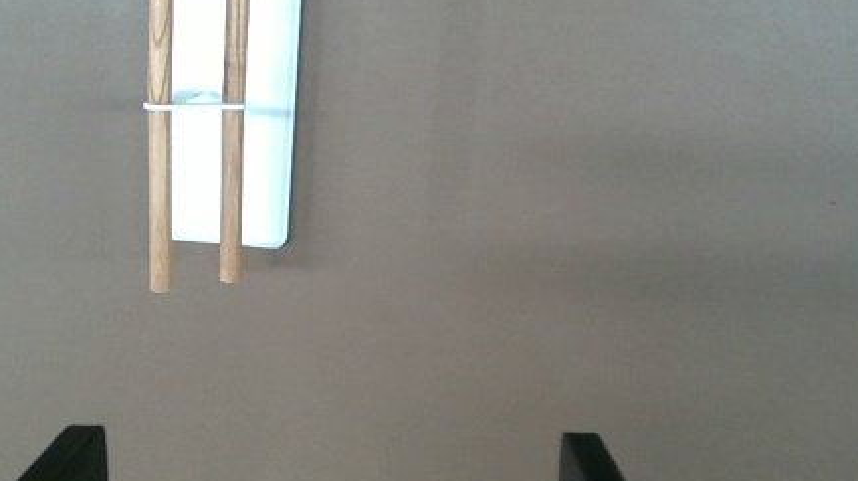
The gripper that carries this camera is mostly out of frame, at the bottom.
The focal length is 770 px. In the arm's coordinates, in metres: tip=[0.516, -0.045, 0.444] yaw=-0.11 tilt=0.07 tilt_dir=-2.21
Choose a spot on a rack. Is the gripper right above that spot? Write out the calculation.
Rack: at (230, 107)
Going straight down, the gripper lands at: (389, 181)
Error right in the image ≈ -0.097 m
Error up in the image ≈ 0.066 m
Image right, in the arm's axes = (cos(yaw), sin(yaw)) = (cos(-0.11), sin(-0.11)) = (0.994, -0.110)
Image up, in the arm's axes = (-sin(yaw), cos(yaw)) = (0.110, 0.994)
Move = error right × image right + error up × image up = -0.097 × (0.994, -0.110) + 0.066 × (0.110, 0.994) = (-0.089, 0.076) m
Target = tip + move = (0.516, -0.045) + (-0.089, 0.076) = (0.427, 0.031) m
Distance to move = √((-0.089)² + 0.076²) = 0.117 m
Lined up (within 0.02 m)? 0.117 ≥ 0.02, so no
